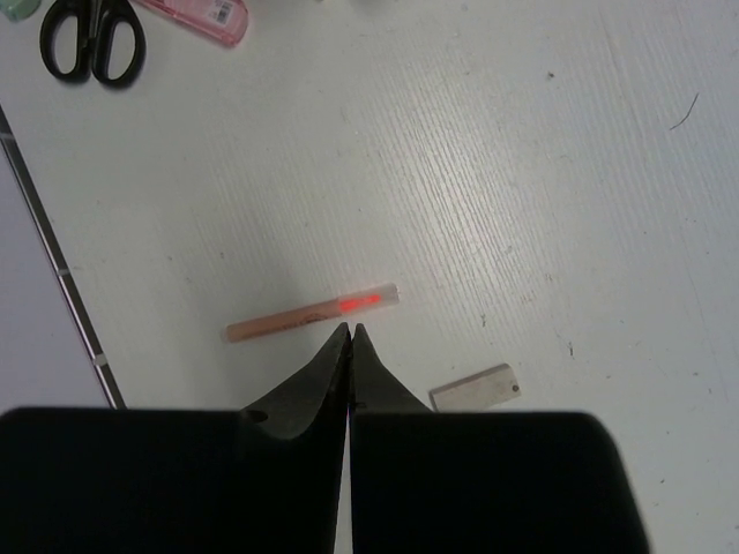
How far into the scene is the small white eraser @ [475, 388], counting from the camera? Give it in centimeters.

29.1 centimeters

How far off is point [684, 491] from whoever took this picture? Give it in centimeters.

30.3 centimeters

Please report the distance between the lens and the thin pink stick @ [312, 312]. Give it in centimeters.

29.4 centimeters

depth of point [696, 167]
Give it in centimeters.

28.8 centimeters

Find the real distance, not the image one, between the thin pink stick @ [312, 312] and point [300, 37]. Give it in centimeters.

17.7 centimeters

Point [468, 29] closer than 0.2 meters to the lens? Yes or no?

no

